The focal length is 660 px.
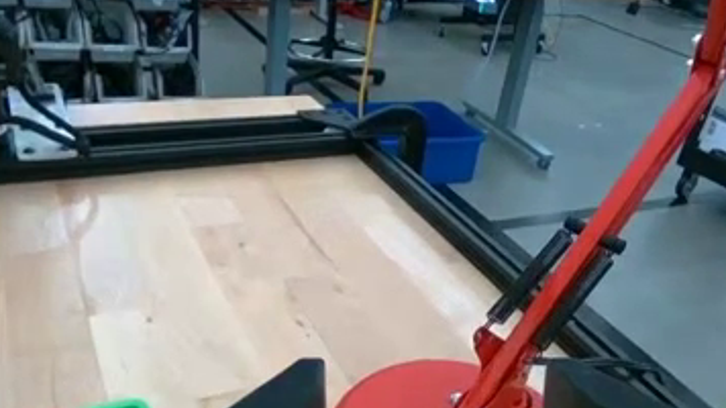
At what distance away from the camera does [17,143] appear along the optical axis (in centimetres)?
58.9

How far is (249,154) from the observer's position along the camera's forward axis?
668mm

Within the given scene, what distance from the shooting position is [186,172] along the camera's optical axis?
2.087ft

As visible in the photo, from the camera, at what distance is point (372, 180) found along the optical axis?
670 mm

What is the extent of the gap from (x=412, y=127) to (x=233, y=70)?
264.4 cm

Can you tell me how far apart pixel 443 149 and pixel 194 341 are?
2191 millimetres

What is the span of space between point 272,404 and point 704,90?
0.33 metres

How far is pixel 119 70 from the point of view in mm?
2153

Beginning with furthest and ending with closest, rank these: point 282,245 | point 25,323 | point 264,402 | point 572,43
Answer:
point 572,43 → point 282,245 → point 25,323 → point 264,402

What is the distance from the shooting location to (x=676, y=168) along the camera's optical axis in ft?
10.08

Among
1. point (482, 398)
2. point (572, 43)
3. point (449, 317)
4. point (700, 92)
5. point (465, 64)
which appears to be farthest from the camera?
point (572, 43)

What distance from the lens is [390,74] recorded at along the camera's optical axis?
3.65 m

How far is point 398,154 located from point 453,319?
30.3 cm

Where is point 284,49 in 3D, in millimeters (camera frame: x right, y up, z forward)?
(-308, 596, 2655)

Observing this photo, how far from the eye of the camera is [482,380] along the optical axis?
314 mm

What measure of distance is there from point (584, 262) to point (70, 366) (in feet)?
0.99

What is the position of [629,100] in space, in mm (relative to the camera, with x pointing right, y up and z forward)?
(1602, 611, 4022)

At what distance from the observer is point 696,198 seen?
9.352 feet

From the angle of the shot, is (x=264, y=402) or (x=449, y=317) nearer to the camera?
(x=264, y=402)

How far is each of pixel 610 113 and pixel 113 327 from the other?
145.66 inches

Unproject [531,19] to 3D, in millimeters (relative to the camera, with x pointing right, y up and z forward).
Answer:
(728, 789, 2927)

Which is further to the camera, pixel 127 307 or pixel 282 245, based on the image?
pixel 282 245

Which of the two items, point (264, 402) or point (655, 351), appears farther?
point (655, 351)
